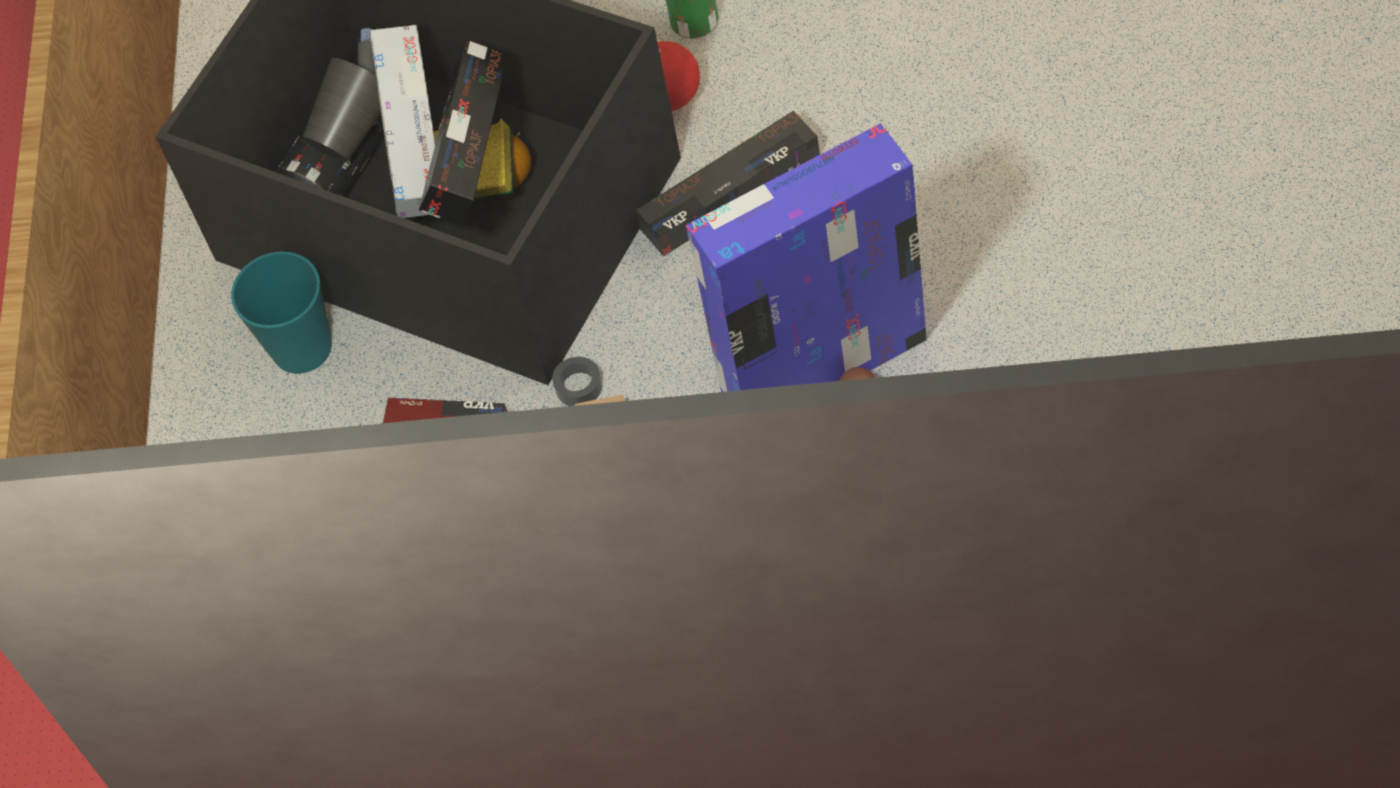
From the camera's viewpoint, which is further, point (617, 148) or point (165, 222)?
point (165, 222)

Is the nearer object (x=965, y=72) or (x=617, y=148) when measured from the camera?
(x=617, y=148)

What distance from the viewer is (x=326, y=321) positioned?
2719 millimetres

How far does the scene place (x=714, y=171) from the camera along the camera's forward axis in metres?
2.773

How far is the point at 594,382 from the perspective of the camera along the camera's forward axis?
2.681m

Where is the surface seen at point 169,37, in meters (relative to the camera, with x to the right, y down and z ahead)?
(-0.644, -0.433, 3.285)

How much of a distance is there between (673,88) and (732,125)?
0.078 m

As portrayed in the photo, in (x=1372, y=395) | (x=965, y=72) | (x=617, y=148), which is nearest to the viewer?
(x=1372, y=395)

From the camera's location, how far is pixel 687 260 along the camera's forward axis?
276.6 centimetres

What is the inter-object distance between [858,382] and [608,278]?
2.631 ft

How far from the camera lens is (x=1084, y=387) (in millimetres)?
1978

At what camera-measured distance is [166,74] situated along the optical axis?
3.255 m

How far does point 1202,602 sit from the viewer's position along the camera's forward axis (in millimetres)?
2291

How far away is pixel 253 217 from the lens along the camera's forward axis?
2698mm

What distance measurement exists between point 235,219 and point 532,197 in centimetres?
31.2

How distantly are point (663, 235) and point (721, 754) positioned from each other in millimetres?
546

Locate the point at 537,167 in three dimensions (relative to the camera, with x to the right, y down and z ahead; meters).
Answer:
(-0.171, -0.238, 2.844)

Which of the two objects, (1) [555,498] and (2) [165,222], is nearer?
(1) [555,498]

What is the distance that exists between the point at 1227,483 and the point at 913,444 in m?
0.263

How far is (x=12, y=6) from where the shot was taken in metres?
4.107

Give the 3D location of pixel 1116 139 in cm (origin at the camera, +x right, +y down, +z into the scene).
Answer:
(42.8, -26.2, 278.2)

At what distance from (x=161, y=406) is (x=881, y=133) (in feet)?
2.661

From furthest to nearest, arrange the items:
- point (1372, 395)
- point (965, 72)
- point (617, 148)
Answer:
point (965, 72) → point (617, 148) → point (1372, 395)
